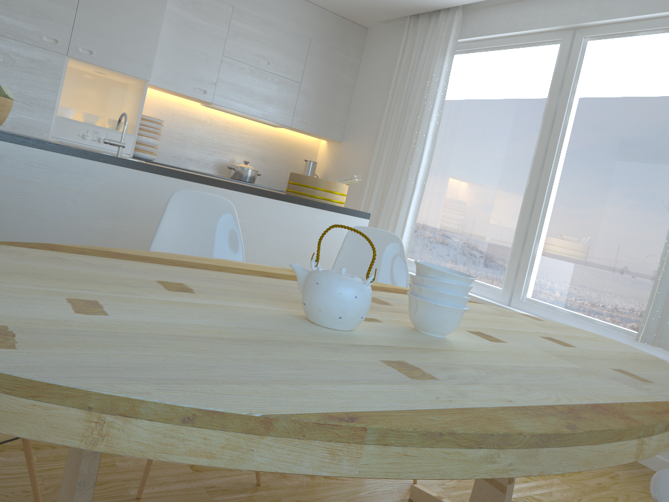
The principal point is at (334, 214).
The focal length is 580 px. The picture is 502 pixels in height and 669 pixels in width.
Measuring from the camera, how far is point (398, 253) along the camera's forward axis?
2619 millimetres

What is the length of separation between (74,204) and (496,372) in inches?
83.3

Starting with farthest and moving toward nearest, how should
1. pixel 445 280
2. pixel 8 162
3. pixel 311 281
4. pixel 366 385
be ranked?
1. pixel 8 162
2. pixel 445 280
3. pixel 311 281
4. pixel 366 385

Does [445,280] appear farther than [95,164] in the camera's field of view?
No

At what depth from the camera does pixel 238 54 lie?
5.02 metres

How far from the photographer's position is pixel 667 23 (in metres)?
3.37

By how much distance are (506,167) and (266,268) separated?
2.82 m

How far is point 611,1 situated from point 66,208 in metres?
3.37

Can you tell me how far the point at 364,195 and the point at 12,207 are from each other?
3.18 m

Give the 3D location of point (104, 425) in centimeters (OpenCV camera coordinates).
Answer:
(-25, 23, 63)

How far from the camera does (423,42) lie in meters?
4.96

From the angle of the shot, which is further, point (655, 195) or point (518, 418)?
point (655, 195)

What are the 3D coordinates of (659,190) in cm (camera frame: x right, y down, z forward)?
(184, -14, 328)

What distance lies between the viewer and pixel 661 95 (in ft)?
11.0

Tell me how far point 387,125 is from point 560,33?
5.39 feet

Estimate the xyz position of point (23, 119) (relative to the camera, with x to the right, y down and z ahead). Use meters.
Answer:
(-2.16, -0.66, 4.01)

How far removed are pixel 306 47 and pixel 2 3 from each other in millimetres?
2485

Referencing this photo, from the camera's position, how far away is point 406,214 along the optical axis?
468 cm

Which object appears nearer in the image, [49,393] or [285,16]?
[49,393]

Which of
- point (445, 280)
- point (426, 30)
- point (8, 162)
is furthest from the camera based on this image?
point (426, 30)

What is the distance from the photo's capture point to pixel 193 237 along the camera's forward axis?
218 cm

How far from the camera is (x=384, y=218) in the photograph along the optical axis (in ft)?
15.9

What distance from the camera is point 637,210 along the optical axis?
132 inches
